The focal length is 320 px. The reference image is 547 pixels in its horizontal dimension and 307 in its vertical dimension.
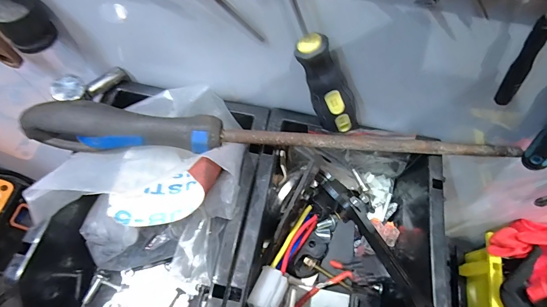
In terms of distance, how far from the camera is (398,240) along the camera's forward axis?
0.763 ft

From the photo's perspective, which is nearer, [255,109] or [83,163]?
[83,163]

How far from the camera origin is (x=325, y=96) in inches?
7.02

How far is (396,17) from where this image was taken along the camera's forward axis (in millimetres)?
146

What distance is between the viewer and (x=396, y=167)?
24.8 centimetres

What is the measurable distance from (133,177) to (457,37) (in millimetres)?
186

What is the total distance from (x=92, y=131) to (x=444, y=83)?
206mm

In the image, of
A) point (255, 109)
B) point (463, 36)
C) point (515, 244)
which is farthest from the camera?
point (515, 244)

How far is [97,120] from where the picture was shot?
7.34 inches

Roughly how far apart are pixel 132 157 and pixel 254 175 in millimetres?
78

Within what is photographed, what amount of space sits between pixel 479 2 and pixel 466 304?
376mm

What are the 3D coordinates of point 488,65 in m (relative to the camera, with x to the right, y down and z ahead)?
(0.112, -0.046, 0.163)

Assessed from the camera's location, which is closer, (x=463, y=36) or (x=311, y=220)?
(x=463, y=36)

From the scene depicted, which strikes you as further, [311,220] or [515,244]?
[515,244]

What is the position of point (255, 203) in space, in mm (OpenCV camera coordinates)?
(-11, 32, 198)

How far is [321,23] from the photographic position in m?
0.159

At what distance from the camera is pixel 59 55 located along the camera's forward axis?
9.10 inches

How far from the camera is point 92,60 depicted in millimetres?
230

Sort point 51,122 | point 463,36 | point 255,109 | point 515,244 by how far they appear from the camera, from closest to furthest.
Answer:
point 463,36 < point 51,122 < point 255,109 < point 515,244

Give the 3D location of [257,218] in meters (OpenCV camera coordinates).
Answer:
(-0.010, 0.040, 0.196)

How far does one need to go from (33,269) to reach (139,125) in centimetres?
14.6

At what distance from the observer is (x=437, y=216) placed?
0.194m

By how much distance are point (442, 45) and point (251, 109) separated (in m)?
0.126
